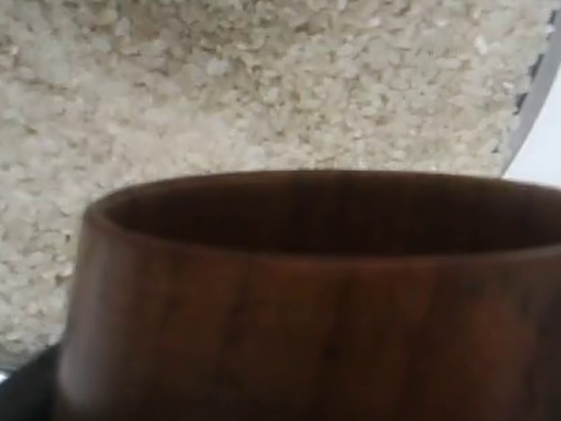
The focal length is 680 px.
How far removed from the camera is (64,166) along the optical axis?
0.178m

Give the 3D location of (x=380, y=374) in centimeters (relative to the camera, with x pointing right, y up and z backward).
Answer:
(1.0, -1.6, -6.5)

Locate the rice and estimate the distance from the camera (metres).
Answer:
(241, 43), 0.181 metres

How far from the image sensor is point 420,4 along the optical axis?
17.8 cm

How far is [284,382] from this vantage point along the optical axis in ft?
0.216

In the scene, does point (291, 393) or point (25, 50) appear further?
point (25, 50)

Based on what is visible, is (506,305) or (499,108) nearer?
(506,305)

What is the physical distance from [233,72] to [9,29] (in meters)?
0.054

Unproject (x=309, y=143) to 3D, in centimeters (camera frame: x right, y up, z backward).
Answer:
(0.8, 1.9, -19.0)

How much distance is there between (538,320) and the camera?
6.8 cm

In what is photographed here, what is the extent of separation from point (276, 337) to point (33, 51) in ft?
0.403

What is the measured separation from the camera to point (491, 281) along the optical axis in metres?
0.067

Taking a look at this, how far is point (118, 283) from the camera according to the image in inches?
3.02

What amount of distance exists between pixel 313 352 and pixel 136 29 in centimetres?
12.7

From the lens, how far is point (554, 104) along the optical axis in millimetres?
231

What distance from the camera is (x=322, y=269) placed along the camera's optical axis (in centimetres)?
6.6

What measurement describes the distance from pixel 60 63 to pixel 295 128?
61 mm

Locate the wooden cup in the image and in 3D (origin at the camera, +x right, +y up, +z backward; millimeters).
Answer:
(351, 363), at (7, -15, -65)
